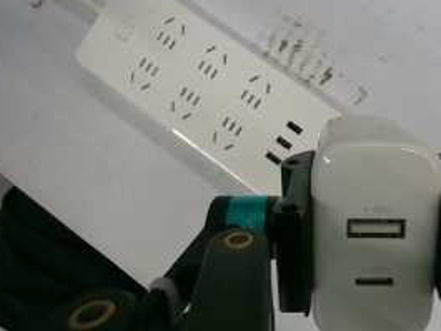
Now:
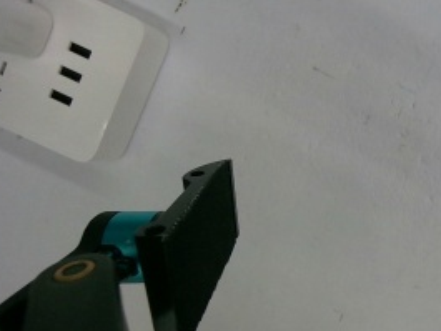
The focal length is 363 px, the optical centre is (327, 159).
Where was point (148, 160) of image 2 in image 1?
hidden
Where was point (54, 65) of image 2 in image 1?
[273, 135]
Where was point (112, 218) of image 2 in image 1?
on the gripper
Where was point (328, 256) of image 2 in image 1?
[438, 312]
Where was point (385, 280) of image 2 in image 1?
out of view
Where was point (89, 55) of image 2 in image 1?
[300, 132]
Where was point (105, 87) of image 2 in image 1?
hidden
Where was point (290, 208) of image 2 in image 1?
hidden
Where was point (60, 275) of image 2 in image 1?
on the gripper
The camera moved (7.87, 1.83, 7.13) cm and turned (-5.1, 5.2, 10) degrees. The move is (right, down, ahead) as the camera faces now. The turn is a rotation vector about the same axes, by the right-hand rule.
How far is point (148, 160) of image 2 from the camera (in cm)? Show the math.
In image 1: hidden, so can't triangulate
Estimated depth: about 22.8 cm
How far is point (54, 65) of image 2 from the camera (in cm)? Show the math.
In image 1: (273, 135)
Lens distortion: small
Corrected for the turn = (273, 135) rotated by (5.1, -5.2, -10) degrees = (232, 115)
Parallax in x = 232 - 54 = 178 px
Pixels from centre = 232 - 327 = -95 px
Depth = (focal length * move right - pixels from centre * move ahead) / parallax = (363 * 7.87 - (-95) * 7.13) / 178 = (2856.81 - (-677.35)) / 178 = 3534.16 / 178 = 19.9 cm
